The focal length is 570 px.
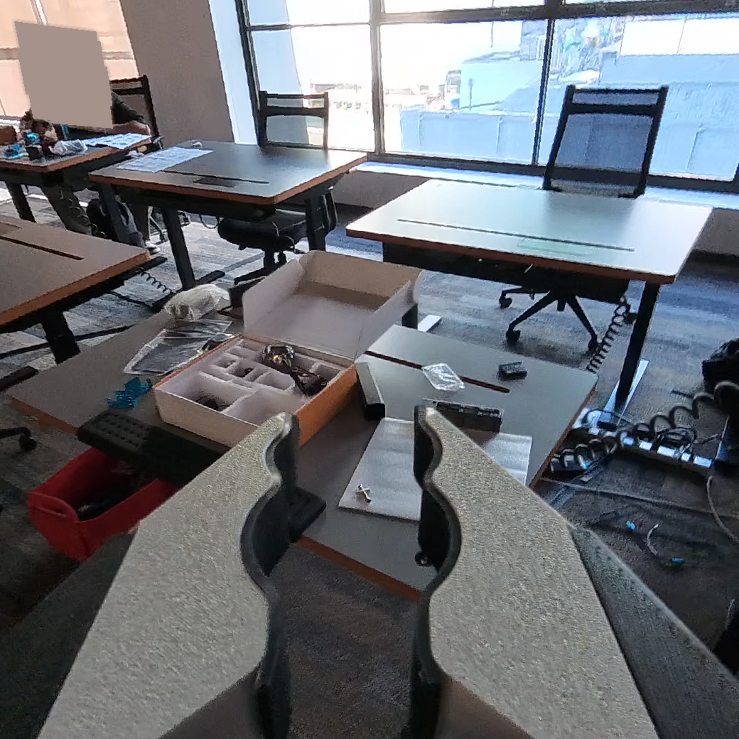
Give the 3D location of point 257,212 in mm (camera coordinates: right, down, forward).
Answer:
(-512, -658, 2714)

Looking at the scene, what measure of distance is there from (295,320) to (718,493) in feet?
5.15

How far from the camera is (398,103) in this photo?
15.101ft

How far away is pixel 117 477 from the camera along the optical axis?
6.539ft

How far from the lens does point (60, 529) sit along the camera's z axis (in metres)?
1.68

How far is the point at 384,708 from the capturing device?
132.0 cm

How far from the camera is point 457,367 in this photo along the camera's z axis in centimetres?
139.8

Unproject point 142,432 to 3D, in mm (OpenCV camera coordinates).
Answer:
(-483, 146, 1189)

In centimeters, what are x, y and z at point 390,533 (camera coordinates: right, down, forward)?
(3.2, 28.6, 93.2)

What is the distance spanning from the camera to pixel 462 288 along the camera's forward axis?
3.51 meters

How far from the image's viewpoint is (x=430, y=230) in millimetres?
2337

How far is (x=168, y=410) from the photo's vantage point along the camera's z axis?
3.991 ft

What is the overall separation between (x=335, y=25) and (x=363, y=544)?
4.57 metres

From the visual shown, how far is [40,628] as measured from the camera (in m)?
0.07
